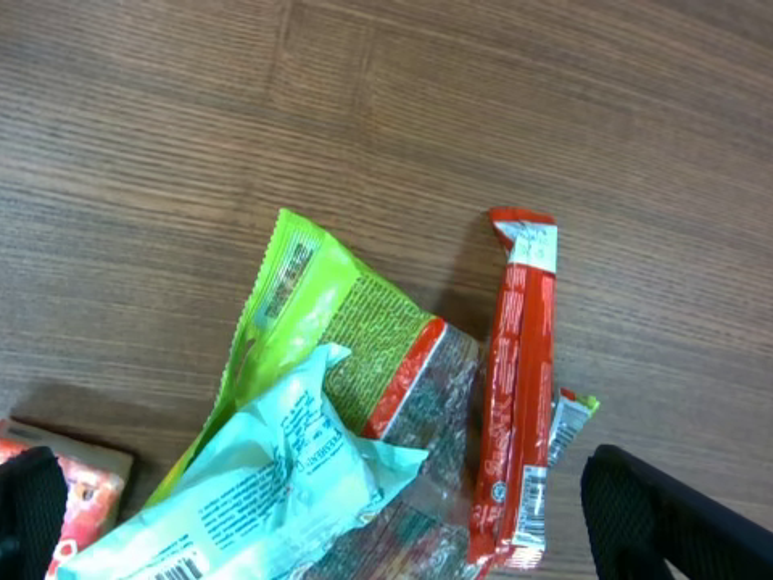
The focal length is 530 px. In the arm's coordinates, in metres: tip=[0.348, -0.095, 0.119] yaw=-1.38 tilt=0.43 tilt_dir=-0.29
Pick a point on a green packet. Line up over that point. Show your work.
Green packet: pixel (326, 314)
Spot straight below the gripper: (261, 351)
Offset right in the picture: about 0.025 m
Offset up in the picture: about 0.014 m
Picture right, in the arm's axes = (cos(yaw), sin(yaw)) = (cos(-1.38), sin(-1.38)) = (0.190, -0.982)
Picture up, in the arm's axes = (-sin(yaw), cos(yaw)) = (0.982, 0.190)
Move = offset right * picture right + offset up * picture up = 0.025 * (0.190, -0.982) + 0.014 * (0.982, 0.190) = (0.018, -0.022) m
New position = tip + move = (0.348, -0.095) + (0.018, -0.022) = (0.366, -0.117) m
Distance to move = sqrt(0.018^2 + (-0.022)^2) = 0.028 m
Lined up to begin with (within 0.02 m)? 0.028 >= 0.02, so no
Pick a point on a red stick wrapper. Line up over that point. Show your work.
Red stick wrapper: pixel (516, 387)
Spot straight below the gripper: (261, 351)
Offset right in the picture: about 0.103 m
Offset up in the picture: about -0.015 m
Picture right, in the arm's axes = (cos(yaw), sin(yaw)) = (cos(-1.38), sin(-1.38)) = (0.190, -0.982)
Picture up, in the arm's axes = (-sin(yaw), cos(yaw)) = (0.982, 0.190)
Move = offset right * picture right + offset up * picture up = 0.103 * (0.190, -0.982) + (-0.015) * (0.982, 0.190) = (0.005, -0.104) m
New position = tip + move = (0.348, -0.095) + (0.005, -0.104) = (0.353, -0.199) m
Distance to move = sqrt(0.005^2 + (-0.104)^2) = 0.104 m
Lined up to begin with (within 0.02 m)? 0.104 >= 0.02, so no
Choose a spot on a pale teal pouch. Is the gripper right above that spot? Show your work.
Pale teal pouch: pixel (277, 474)
Spot straight below the gripper: (261, 351)
Offset right in the picture: about 0.002 m
Offset up in the picture: about -0.036 m
Picture right, in the arm's axes = (cos(yaw), sin(yaw)) = (cos(-1.38), sin(-1.38)) = (0.190, -0.982)
Picture up, in the arm's axes = (-sin(yaw), cos(yaw)) = (0.982, 0.190)
Move = offset right * picture right + offset up * picture up = 0.002 * (0.190, -0.982) + (-0.036) * (0.982, 0.190) = (-0.035, -0.009) m
New position = tip + move = (0.348, -0.095) + (-0.035, -0.009) = (0.313, -0.104) m
Distance to move = sqrt((-0.035)^2 + (-0.009)^2) = 0.036 m
Lined up (within 0.02 m)? 0.036 >= 0.02, so no
